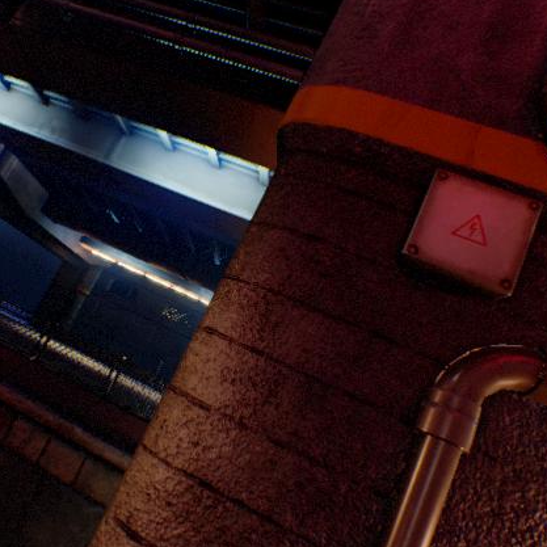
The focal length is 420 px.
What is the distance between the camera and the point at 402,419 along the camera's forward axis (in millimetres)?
2366

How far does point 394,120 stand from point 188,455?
2.47 meters

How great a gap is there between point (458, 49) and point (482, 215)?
50.4 inches

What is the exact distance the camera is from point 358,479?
2.27m

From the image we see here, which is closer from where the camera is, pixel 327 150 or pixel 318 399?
pixel 318 399

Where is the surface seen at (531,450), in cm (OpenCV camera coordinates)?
(135, 94, 232)

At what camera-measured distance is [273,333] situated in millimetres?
2524

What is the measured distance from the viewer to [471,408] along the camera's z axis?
2.07 m

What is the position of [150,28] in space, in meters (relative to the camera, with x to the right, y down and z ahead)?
(-2.42, -4.72, 8.23)

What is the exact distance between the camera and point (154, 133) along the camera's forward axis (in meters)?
13.9

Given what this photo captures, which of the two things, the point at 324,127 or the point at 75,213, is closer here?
the point at 324,127

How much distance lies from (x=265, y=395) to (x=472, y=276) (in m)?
1.33

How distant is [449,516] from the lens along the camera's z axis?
2212 millimetres

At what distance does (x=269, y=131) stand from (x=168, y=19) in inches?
116

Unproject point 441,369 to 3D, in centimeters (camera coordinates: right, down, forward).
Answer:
(93, 55, 245)

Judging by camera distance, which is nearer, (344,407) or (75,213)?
(344,407)

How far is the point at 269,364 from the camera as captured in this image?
2.47 m

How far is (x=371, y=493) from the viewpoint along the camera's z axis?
7.36 ft

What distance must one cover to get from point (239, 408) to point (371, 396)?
0.76 m

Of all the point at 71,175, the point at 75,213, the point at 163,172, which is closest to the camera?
the point at 163,172

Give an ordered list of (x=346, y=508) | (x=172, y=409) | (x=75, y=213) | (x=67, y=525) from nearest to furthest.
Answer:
(x=346, y=508) < (x=172, y=409) < (x=67, y=525) < (x=75, y=213)

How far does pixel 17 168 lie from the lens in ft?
75.9

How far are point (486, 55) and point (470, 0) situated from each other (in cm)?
47
